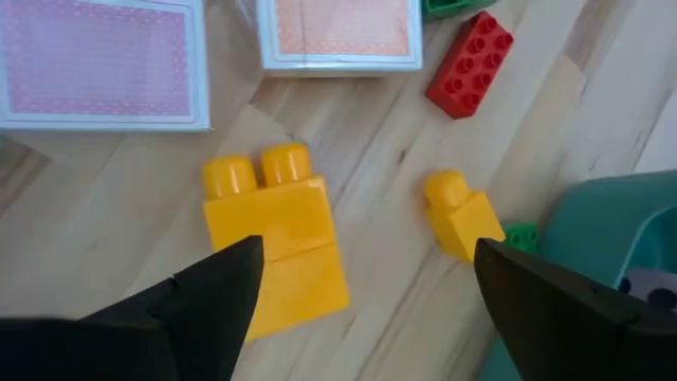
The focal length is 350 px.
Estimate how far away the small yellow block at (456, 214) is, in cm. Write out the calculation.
Real span: about 4.2 cm
Endpoints: (430, 227), (489, 200)
Span in pixels = sqrt((489 - 430)^2 + (227 - 200)^2) = 65 px
Depth = focal length * real span / span in pixels = 350 * 4.2 / 65 = 22.6 cm
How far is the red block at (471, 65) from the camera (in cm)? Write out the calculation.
Real span: about 3.5 cm
Endpoints: (447, 52), (493, 78)
Span in pixels = sqrt((493 - 447)^2 + (78 - 52)^2) = 53 px
Depth = focal length * real span / span in pixels = 350 * 3.5 / 53 = 23.1 cm
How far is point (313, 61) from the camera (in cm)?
17.3
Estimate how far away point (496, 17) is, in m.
0.251
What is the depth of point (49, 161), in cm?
17.1
